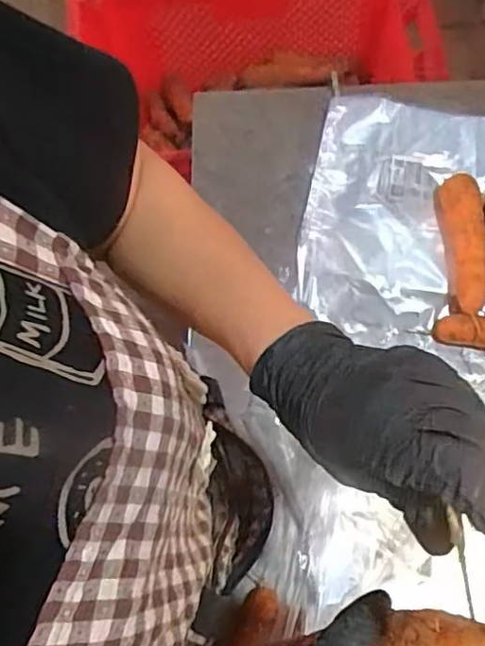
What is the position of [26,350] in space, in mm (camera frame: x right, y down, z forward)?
(-85, 12, 255)

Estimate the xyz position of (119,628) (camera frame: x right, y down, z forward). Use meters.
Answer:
(-0.056, 0.139, 0.277)

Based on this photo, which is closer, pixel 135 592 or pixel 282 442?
pixel 135 592

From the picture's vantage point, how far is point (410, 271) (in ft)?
2.246

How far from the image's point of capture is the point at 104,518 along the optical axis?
0.274m

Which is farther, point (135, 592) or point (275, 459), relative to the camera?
point (275, 459)

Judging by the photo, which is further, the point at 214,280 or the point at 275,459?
the point at 275,459

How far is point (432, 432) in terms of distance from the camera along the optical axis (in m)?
0.244

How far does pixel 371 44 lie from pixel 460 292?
31.31 inches

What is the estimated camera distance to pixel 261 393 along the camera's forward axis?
332 mm

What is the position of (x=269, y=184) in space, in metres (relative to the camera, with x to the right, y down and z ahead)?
(0.034, -0.162, 0.741)

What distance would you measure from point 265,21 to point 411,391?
1141mm

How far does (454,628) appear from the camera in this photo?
24.4cm

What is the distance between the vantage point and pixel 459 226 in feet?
2.175

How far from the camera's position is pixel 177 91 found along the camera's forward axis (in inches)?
51.76

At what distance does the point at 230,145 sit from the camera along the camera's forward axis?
76.7 cm

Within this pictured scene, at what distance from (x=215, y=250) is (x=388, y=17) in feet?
3.286

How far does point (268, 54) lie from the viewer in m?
1.284

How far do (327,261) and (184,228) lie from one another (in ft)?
1.062

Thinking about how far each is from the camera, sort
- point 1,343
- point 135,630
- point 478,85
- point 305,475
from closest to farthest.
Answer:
point 1,343
point 135,630
point 305,475
point 478,85

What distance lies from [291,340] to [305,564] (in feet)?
0.983

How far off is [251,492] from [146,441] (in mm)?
320

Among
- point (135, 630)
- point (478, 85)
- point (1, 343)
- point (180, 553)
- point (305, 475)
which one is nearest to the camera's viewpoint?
point (1, 343)
